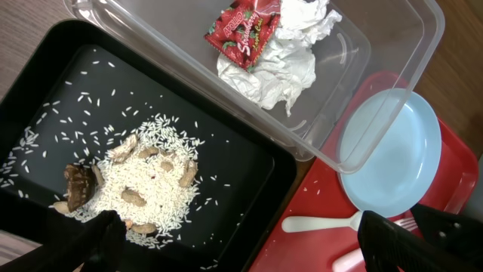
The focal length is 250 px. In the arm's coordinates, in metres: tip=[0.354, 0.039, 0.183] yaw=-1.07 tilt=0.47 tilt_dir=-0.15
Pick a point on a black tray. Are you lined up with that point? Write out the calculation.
Black tray: at (252, 165)
Going straight down, the gripper lands at: (191, 151)
Offset right in the image ≈ 0.074 m
Offset up in the image ≈ -0.020 m
Image right, in the arm's axes = (cos(yaw), sin(yaw)) = (cos(-1.07), sin(-1.07)) = (0.480, -0.877)
Image up, in the arm's axes = (-sin(yaw), cos(yaw)) = (0.877, 0.480)
Move = offset right * image right + offset up * image up = 0.074 * (0.480, -0.877) + (-0.020) * (0.877, 0.480) = (0.018, -0.074) m
New position = tip + move = (0.354, 0.039) + (0.018, -0.074) = (0.372, -0.035) m
Distance to move = sqrt(0.018^2 + (-0.074)^2) = 0.076 m
Lined up (within 0.02 m)? 0.076 >= 0.02, so no
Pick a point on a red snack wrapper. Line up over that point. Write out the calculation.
Red snack wrapper: at (242, 29)
Going straight down, the gripper lands at: (191, 151)
Offset right in the image ≈ 0.051 m
Offset up in the image ≈ 0.129 m
Image right, in the arm's axes = (cos(yaw), sin(yaw)) = (cos(-1.07), sin(-1.07)) = (0.480, -0.877)
Image up, in the arm's axes = (-sin(yaw), cos(yaw)) = (0.877, 0.480)
Move = offset right * image right + offset up * image up = 0.051 * (0.480, -0.877) + 0.129 * (0.877, 0.480) = (0.138, 0.017) m
New position = tip + move = (0.354, 0.039) + (0.138, 0.017) = (0.492, 0.056) m
Distance to move = sqrt(0.138^2 + 0.017^2) = 0.139 m
Lined up before moving (within 0.02 m)? 0.139 >= 0.02, so no
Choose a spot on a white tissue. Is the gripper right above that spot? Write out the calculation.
White tissue: at (282, 75)
Going straight down, the gripper lands at: (191, 151)
Offset right in the image ≈ 0.103 m
Offset up in the image ≈ 0.088 m
Image right, in the arm's axes = (cos(yaw), sin(yaw)) = (cos(-1.07), sin(-1.07)) = (0.480, -0.877)
Image up, in the arm's axes = (-sin(yaw), cos(yaw)) = (0.877, 0.480)
Move = offset right * image right + offset up * image up = 0.103 * (0.480, -0.877) + 0.088 * (0.877, 0.480) = (0.127, -0.048) m
New position = tip + move = (0.354, 0.039) + (0.127, -0.048) = (0.481, -0.009) m
Distance to move = sqrt(0.127^2 + (-0.048)^2) = 0.136 m
Lined up (within 0.02 m)? 0.136 >= 0.02, so no
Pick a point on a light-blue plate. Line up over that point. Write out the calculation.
Light-blue plate: at (386, 187)
Going straight down, the gripper lands at: (191, 151)
Offset right in the image ≈ 0.291 m
Offset up in the image ≈ -0.066 m
Image right, in the arm's axes = (cos(yaw), sin(yaw)) = (cos(-1.07), sin(-1.07)) = (0.480, -0.877)
Image up, in the arm's axes = (-sin(yaw), cos(yaw)) = (0.877, 0.480)
Move = offset right * image right + offset up * image up = 0.291 * (0.480, -0.877) + (-0.066) * (0.877, 0.480) = (0.082, -0.287) m
New position = tip + move = (0.354, 0.039) + (0.082, -0.287) = (0.436, -0.248) m
Distance to move = sqrt(0.082^2 + (-0.287)^2) = 0.298 m
Lined up before moving (within 0.02 m)? 0.298 >= 0.02, so no
